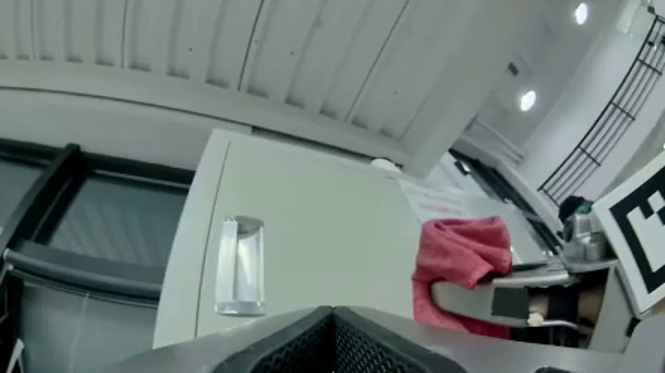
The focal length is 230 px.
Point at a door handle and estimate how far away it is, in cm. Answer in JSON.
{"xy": [241, 265], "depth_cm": 20.1}
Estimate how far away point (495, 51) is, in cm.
102.3
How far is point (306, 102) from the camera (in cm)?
136.7
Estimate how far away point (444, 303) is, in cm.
15.5
